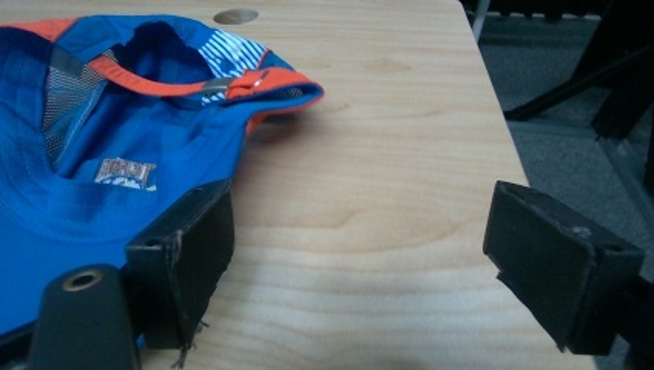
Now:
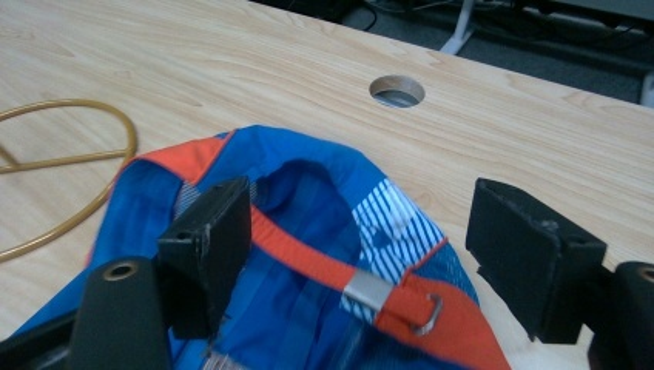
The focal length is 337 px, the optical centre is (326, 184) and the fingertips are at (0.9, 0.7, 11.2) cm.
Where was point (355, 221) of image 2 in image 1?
[203, 57]
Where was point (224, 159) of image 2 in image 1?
[80, 29]
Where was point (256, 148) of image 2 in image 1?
[110, 27]
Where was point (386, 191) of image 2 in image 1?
[221, 34]
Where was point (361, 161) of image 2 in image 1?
[200, 26]
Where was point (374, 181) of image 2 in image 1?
[211, 31]
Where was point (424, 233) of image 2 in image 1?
[254, 49]
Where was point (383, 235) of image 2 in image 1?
[226, 61]
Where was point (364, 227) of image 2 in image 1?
[211, 59]
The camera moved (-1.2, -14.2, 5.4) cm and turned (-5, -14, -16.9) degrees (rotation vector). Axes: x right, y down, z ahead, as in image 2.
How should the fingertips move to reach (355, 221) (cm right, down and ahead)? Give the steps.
Match in image 1: (203, 57)
Lens distortion: small
Corrected for the turn = (203, 57) rotated by (5, 14, 16.9) degrees = (332, 10)
Parallax in y = 10 - 221 = -211 px
Pixels from centre = 10 - 184 = -174 px
Depth = (focal length · move down - pixels from centre · move ahead) / parallax = (337 · (-14.2) - (-174) · 5.4) / (-211) = (-4785.4 - (-939.6)) / (-211) = -3845.8 / (-211) = 18.2 cm
Right of the camera = (x - centre x) · depth / focal length = (355 - 326) · 18.2 / 337 = 1.6 cm
Down from the camera = (y - centre y) · depth / focal length = (221 - 184) · 18.2 / 337 = 2.0 cm
From the fingertips = (right, down, depth) - fingertips = (1.6, 2.0, 18.2) - (0.9, 0.7, 11.2) = (0.7, 1.3, 7.0) cm
If I closed now, would that point be between the fingertips? no
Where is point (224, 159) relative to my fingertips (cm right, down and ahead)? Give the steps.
Match in image 1: (80, 29)
Lens distortion: small
Corrected for the turn = (80, 29) rotated by (5, 14, 16.9) degrees = (232, -37)
Parallax in y = -37 - 159 = -196 px
Pixels from centre = -37 - 184 = -221 px
Depth = (focal length · move down - pixels from centre · move ahead) / parallax = (337 · (-14.2) - (-221) · 5.4) / (-196) = (-4785.4 - (-1193.4)) / (-196) = -3592 / (-196) = 18.3 cm
Right of the camera = (x - centre x) · depth / focal length = (224 - 326) · 18.3 / 337 = -5.5 cm
Down from the camera = (y - centre y) · depth / focal length = (159 - 184) · 18.3 / 337 = -1.4 cm
From the fingertips = (right, down, depth) - fingertips = (-5.5, -1.4, 18.3) - (0.9, 0.7, 11.2) = (-6.4, -2.1, 7.1) cm
If I closed now, would that point be between the fingertips? no
